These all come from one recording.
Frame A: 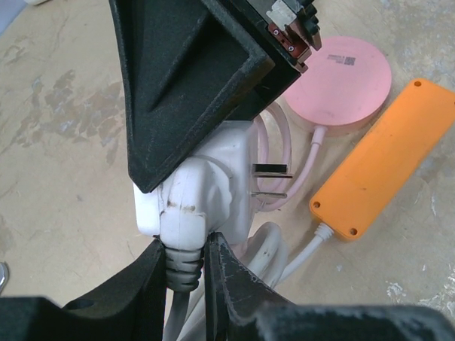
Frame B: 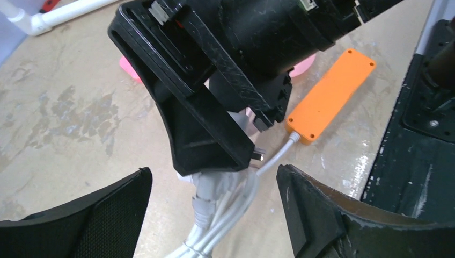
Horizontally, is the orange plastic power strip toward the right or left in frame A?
Right

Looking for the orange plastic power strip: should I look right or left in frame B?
Right

